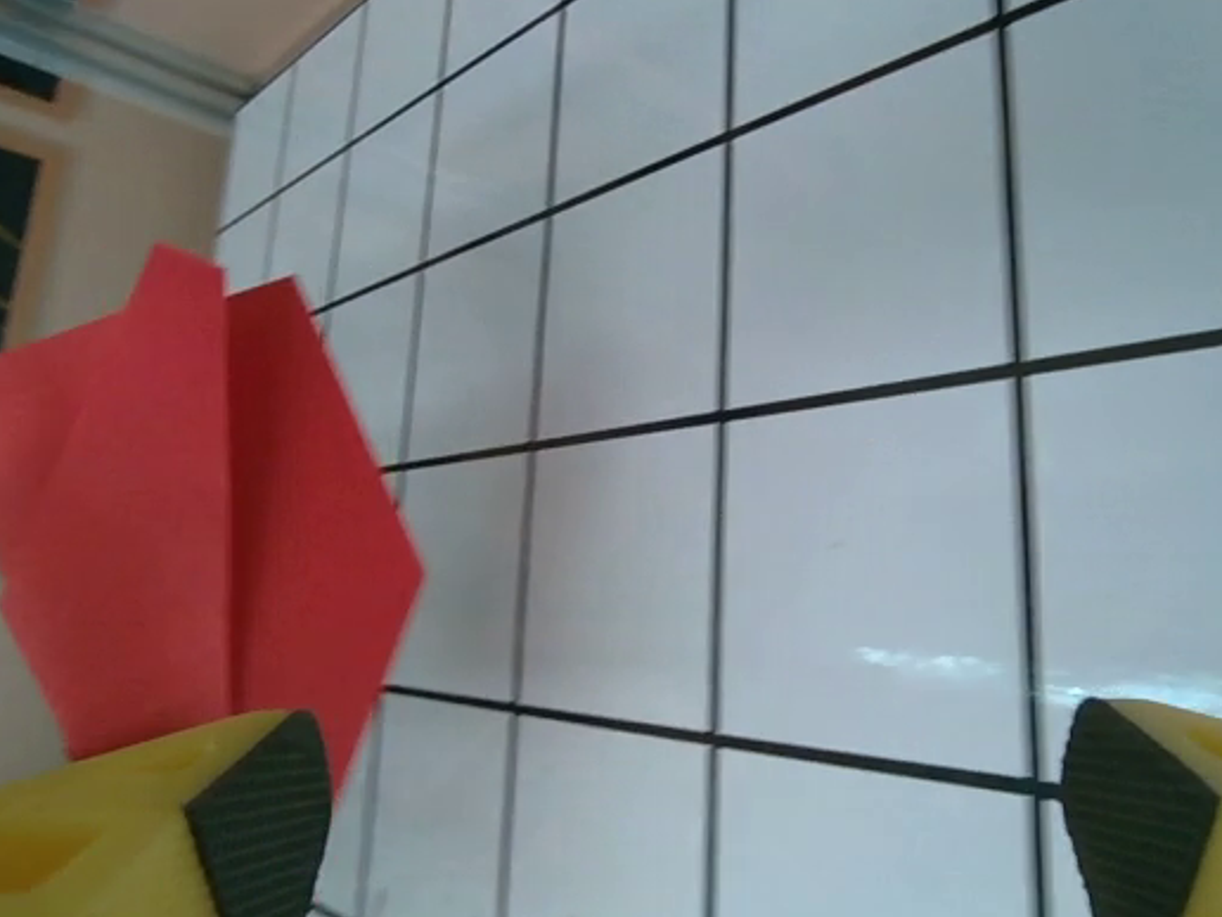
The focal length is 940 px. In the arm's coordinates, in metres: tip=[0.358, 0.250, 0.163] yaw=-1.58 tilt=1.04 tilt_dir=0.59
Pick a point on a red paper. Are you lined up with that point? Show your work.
Red paper: pixel (181, 520)
Where the gripper would land if it went straight down: (1192, 732)
Gap right in the picture ≈ -0.185 m
Gap up in the picture ≈ 0.054 m
Picture right, in the arm's axes = (cos(yaw), sin(yaw)) = (cos(-1.58), sin(-1.58)) = (-0.009, -1.000)
Picture up, in the arm's axes = (-sin(yaw), cos(yaw)) = (1.000, -0.009)
Move = gap right × picture right + gap up × picture up = -0.185 × (-0.009, -1.000) + 0.054 × (1.000, -0.009) = (0.056, 0.185) m
New position = tip + move = (0.358, 0.250) + (0.056, 0.185) = (0.414, 0.435) m
Distance to move = √(0.056² + 0.185²) = 0.193 m
Lined up (within 0.02 m)? 0.193 ≥ 0.02, so no
